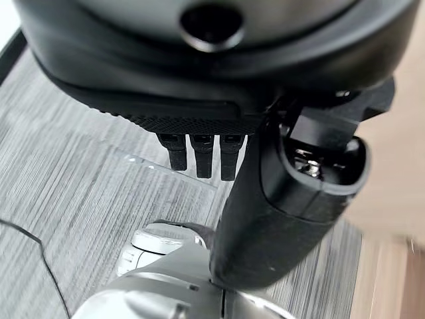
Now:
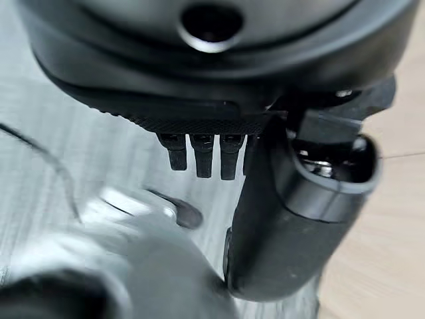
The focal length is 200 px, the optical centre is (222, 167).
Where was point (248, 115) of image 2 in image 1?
on the gripper
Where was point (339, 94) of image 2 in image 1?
on the gripper
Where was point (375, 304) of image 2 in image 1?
out of view
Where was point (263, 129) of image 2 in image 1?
on the gripper
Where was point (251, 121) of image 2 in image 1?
on the gripper
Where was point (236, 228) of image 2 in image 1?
on the gripper
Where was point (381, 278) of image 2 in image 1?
out of view
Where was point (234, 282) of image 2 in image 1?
on the gripper
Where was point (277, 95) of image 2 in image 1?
on the gripper
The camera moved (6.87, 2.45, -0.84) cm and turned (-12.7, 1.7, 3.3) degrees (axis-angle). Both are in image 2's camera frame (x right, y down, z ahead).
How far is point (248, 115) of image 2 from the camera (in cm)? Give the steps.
Same point in image 1: it moves with the camera, so can't triangulate
Depth ≈ 6.3 cm
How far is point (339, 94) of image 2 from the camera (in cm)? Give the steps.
Same point in image 1: it moves with the camera, so can't triangulate
Depth ≈ 5.2 cm
